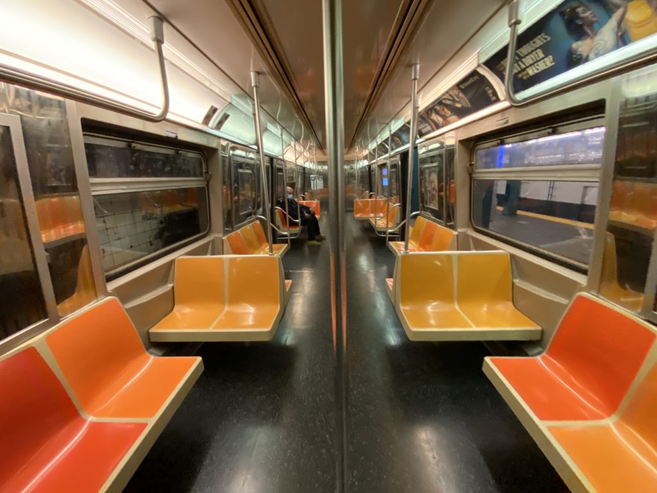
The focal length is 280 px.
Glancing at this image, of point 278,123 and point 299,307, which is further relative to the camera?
point 278,123

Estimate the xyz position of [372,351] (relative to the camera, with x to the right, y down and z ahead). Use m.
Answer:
(0.40, 0.95, 2.56)

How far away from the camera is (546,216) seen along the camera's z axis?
7.77 meters

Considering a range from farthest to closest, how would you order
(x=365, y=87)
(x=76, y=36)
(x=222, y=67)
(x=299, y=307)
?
1. (x=299, y=307)
2. (x=365, y=87)
3. (x=222, y=67)
4. (x=76, y=36)

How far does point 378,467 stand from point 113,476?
3.95 feet

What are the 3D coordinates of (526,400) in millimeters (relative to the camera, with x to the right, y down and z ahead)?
(990, 768, 1416)

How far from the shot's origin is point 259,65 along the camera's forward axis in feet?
7.08

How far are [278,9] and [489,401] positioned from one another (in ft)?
8.88

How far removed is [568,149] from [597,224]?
88cm

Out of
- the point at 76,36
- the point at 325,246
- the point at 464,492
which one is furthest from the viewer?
the point at 325,246

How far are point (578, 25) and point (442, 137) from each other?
2.18 m

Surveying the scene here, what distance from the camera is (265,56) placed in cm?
196

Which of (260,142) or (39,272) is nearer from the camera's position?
(39,272)

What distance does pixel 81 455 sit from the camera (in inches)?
47.2

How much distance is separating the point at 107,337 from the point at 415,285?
7.22ft

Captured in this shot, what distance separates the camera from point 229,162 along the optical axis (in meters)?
3.94

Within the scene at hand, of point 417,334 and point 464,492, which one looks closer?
point 464,492

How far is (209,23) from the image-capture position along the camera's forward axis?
5.23ft

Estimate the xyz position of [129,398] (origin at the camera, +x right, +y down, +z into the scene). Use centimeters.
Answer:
(-105, 81, 150)

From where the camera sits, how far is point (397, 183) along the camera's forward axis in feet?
22.8

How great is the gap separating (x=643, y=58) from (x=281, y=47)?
1819mm

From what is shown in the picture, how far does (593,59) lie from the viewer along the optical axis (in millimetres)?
1672

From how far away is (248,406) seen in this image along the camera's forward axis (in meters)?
1.95
